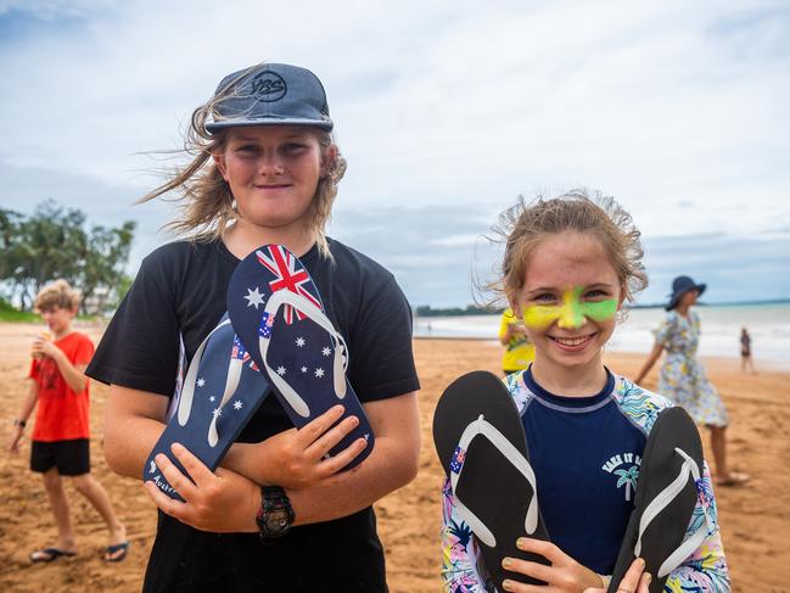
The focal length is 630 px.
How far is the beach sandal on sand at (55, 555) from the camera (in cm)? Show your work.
Edges: (30, 560), (75, 551)
Real span ≈ 29.7 cm
Apparent span = √((75 - 30)² + (560 - 551)²) = 46 px
Distance = focal length · real span / apparent span = 630 · 29.7 / 46 = 406.8 cm
